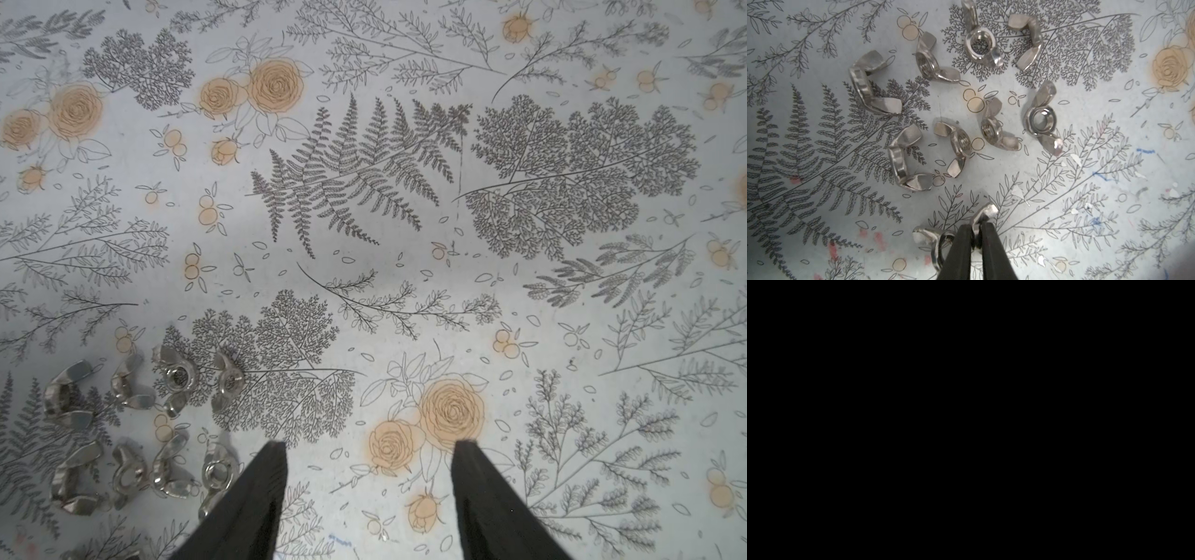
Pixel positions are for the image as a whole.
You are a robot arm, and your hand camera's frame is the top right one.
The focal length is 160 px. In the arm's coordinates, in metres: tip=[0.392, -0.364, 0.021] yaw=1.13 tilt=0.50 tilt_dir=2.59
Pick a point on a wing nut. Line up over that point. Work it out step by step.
Wing nut: pixel (936, 239)
Where the gripper would land: (973, 230)
Offset right in the image ~ -0.022 m
Offset up in the image ~ -0.003 m
Image right, in the arm's axes = (cos(yaw), sin(yaw)) = (cos(1.13), sin(1.13)) = (0.427, 0.904)
Image up, in the arm's axes = (-sin(yaw), cos(yaw)) = (-0.904, 0.427)
Move = offset right * image right + offset up * image up = -0.022 * (0.427, 0.904) + (-0.003) * (-0.904, 0.427) = (-0.007, -0.021) m
New position = tip + move = (0.392, -0.364) + (-0.007, -0.021) = (0.385, -0.385) m
Distance to move = sqrt((-0.007)**2 + (-0.021)**2) = 0.022 m
Lined up to begin with (within 0.02 m)? 0.022 >= 0.02, so no
